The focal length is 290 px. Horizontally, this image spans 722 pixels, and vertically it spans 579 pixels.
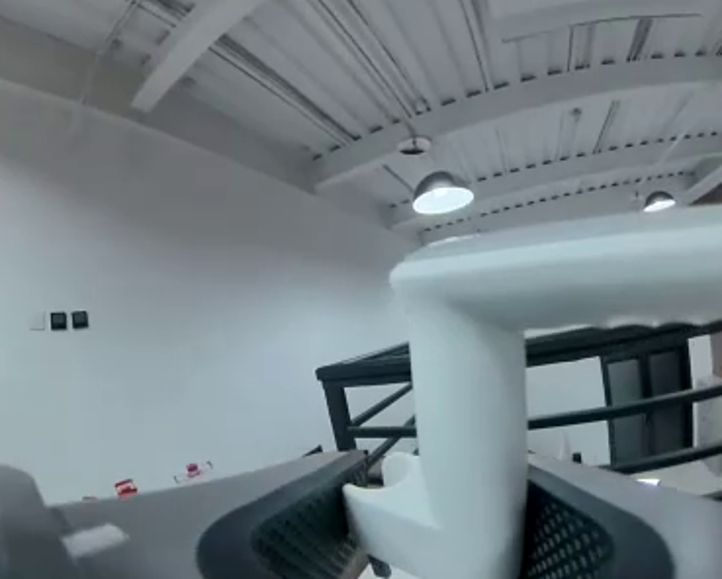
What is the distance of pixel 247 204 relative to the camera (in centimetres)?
258.5

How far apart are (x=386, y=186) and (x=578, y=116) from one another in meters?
2.669

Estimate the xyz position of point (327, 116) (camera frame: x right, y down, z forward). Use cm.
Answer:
(-36.5, -162.1, 265.8)

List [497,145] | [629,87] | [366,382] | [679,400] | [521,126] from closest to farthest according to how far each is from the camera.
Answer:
1. [679,400]
2. [366,382]
3. [629,87]
4. [521,126]
5. [497,145]

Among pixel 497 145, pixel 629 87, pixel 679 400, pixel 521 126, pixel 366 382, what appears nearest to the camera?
pixel 679 400

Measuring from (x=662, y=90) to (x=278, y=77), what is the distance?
381.6 centimetres

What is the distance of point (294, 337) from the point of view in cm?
279.7

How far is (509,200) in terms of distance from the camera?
5.091 m

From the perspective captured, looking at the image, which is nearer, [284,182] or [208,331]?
[208,331]

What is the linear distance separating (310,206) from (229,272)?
1.296m

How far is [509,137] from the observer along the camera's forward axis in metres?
3.068

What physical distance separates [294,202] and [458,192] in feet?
5.520

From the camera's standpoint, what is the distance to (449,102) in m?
2.498

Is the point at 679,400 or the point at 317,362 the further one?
the point at 317,362

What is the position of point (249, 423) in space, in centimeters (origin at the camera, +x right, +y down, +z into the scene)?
(-89.1, 100.7, 218.0)

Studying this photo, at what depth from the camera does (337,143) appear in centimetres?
307.4

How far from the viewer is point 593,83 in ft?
5.837

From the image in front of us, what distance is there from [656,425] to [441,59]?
7.513 meters

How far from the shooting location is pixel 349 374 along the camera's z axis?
3.189ft

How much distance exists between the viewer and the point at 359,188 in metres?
4.190

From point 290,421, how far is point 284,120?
8.831ft

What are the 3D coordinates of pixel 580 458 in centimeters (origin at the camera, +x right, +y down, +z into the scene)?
(355.1, 288.8, 361.9)
